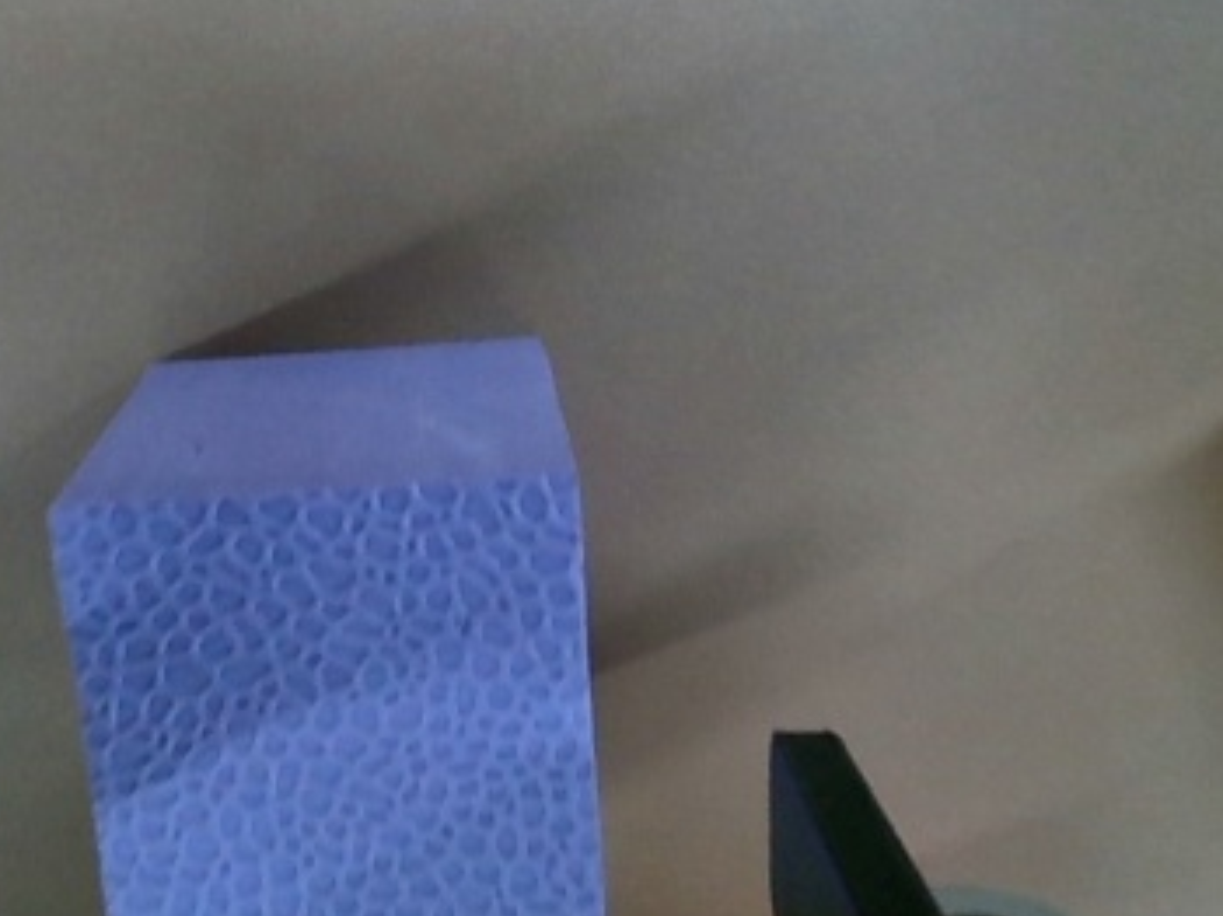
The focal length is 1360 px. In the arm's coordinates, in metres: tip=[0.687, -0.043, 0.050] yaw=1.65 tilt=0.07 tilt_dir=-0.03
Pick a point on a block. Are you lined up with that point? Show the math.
Block: pixel (319, 557)
Spot straight below the gripper: (373, 760)
Offset right in the image ≈ -0.005 m
Offset up in the image ≈ 0.027 m
Image right, in the arm's axes = (cos(yaw), sin(yaw)) = (cos(1.65), sin(1.65)) = (-0.079, 0.997)
Image up, in the arm's axes = (-sin(yaw), cos(yaw)) = (-0.997, -0.079)
Move = offset right * image right + offset up * image up = -0.005 * (-0.079, 0.997) + 0.027 * (-0.997, -0.079) = (-0.027, -0.007) m
New position = tip + move = (0.687, -0.043) + (-0.027, -0.007) = (0.660, -0.050) m
Length of the move = sqrt((-0.027)^2 + (-0.007)^2) = 0.028 m
Lined up (within 0.02 m)? 0.028 >= 0.02, so no
